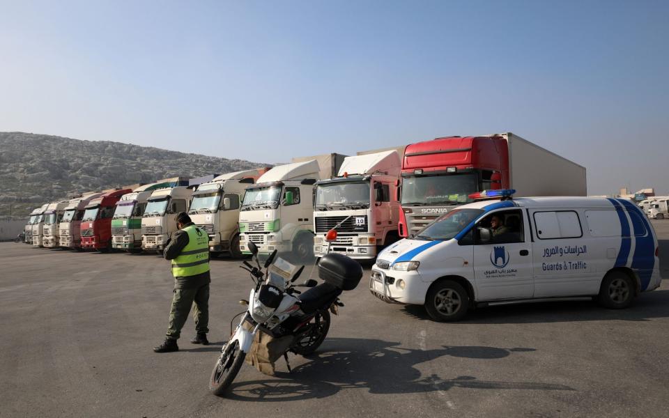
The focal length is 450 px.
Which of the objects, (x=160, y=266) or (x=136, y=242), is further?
(x=136, y=242)

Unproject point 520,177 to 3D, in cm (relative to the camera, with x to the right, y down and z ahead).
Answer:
(492, -84, 1181)

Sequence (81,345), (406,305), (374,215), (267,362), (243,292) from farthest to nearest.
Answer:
(374,215) > (243,292) > (406,305) > (81,345) > (267,362)

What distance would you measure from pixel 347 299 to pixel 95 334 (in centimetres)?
439

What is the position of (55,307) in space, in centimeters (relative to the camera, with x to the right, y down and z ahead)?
(-562, 198, 901)

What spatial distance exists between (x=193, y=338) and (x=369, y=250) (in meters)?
6.95

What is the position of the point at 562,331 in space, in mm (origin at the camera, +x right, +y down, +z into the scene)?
(3095, 1673, 6090)

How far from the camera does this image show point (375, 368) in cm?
485

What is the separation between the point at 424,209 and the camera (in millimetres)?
11094

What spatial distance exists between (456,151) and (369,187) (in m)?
2.82

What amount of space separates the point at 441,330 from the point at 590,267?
2876 mm

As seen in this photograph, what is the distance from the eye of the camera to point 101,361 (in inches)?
212

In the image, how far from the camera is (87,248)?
29.2 m

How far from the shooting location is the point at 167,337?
5738 mm

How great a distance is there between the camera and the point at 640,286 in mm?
7336

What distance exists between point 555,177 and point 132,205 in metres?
19.2

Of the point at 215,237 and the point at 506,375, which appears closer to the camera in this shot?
the point at 506,375

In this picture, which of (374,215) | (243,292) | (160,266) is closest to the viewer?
(243,292)

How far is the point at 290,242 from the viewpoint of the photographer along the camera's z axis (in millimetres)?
15164

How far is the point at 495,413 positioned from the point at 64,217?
3097 centimetres

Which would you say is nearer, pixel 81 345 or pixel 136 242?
pixel 81 345

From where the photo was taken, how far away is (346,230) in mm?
13031

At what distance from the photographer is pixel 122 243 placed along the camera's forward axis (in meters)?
22.7
